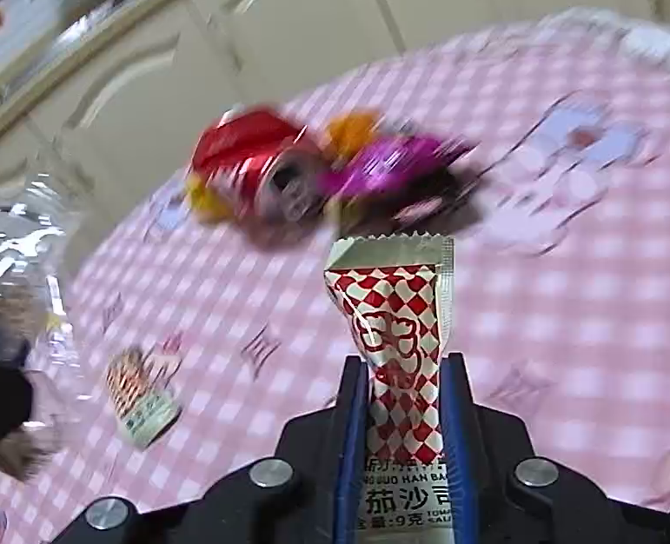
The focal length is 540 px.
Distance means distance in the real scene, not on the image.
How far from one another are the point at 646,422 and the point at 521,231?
0.401ft

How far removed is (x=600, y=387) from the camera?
194 millimetres

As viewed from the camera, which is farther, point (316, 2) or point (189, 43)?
point (316, 2)

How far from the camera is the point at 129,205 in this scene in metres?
1.19

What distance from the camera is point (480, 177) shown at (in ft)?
1.00

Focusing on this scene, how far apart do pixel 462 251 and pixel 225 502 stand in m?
0.22

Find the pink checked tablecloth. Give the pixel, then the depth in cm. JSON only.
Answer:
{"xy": [661, 354], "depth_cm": 18.8}

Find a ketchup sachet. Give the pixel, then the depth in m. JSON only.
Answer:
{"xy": [396, 336], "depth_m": 0.129}

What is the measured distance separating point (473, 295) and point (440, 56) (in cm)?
25.2

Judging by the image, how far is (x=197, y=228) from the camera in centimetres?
40.7

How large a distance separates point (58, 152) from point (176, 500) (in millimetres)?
1019

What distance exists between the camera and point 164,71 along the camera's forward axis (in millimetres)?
1085

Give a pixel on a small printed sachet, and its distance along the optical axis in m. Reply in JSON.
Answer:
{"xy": [144, 397], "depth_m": 0.311}

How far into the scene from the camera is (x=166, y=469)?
0.27 meters

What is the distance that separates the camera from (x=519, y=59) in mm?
368

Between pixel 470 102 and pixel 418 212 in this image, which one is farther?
pixel 470 102

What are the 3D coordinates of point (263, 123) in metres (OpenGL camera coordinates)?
(-0.052, 0.104, -0.371)

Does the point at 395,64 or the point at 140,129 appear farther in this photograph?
the point at 140,129

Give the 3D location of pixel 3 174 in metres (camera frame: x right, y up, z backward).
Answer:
(-0.732, 0.196, -1.001)

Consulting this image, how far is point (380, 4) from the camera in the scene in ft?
4.10
